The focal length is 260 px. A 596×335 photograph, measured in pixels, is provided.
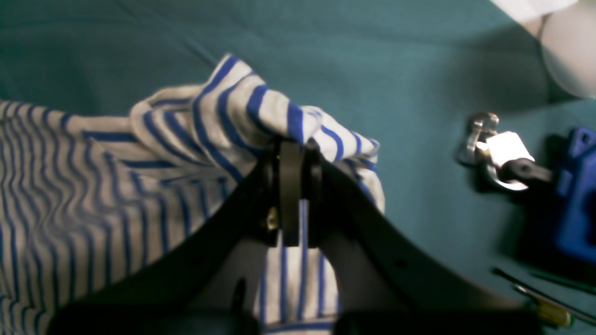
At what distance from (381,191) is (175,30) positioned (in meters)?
0.21

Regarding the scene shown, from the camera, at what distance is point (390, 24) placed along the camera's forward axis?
20.7 centimetres

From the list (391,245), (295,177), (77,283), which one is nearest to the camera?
(391,245)

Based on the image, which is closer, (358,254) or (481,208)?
(358,254)

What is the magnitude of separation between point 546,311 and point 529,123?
153 mm

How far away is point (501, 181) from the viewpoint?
0.629 ft

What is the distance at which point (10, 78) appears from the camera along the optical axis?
0.663 feet

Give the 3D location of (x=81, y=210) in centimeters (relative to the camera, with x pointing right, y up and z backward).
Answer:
(-15.3, -3.0, -17.9)

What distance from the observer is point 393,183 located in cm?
20.6

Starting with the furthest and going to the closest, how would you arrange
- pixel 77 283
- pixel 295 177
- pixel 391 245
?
pixel 77 283
pixel 295 177
pixel 391 245

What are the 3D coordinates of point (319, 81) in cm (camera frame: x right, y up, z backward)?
(1.7, 7.0, -20.6)

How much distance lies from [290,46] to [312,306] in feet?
0.68

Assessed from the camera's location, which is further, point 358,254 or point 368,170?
point 368,170

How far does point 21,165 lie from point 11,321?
115mm

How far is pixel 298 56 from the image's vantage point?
0.675 feet

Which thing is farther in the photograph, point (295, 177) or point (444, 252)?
point (444, 252)

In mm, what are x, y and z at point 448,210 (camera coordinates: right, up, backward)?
(122, -35, -207)

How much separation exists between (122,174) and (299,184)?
0.15 m

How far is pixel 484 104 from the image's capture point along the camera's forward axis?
208 millimetres

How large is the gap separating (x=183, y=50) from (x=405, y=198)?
21.5 centimetres

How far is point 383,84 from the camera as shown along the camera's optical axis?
20.7cm

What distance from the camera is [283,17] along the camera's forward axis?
20.6 cm

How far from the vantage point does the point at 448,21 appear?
208 millimetres
